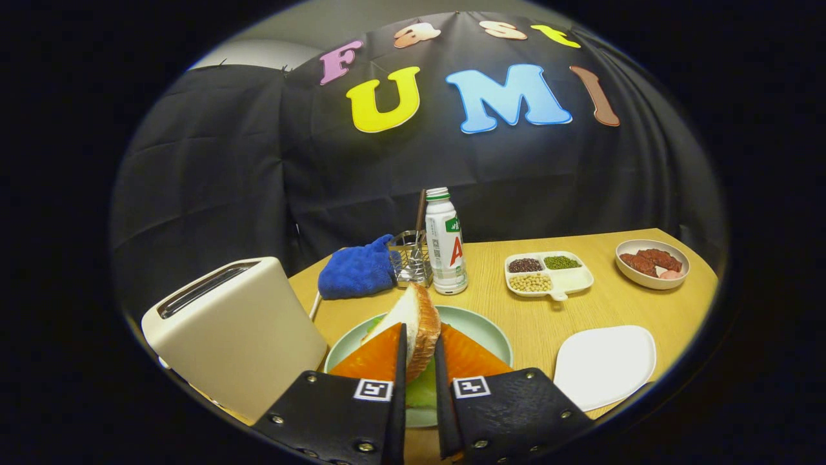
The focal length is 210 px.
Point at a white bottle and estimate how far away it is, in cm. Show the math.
Location: (447, 241)
Edges: (426, 243), (461, 239)
Apparent size = sqrt((461 - 426)^2 + (243 - 239)^2) = 35 px
Real size ≈ 5.9 cm
Depth = focal length * real size / apparent size = 210 * 5.9 / 35 = 35.4 cm
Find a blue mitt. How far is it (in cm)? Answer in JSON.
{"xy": [356, 269], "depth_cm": 39.9}
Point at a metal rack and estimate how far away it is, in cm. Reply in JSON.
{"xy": [408, 259], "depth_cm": 39.9}
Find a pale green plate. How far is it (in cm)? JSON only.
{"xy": [484, 329], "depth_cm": 22.2}
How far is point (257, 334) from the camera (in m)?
0.123
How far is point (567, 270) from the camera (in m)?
0.309
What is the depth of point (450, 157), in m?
0.593
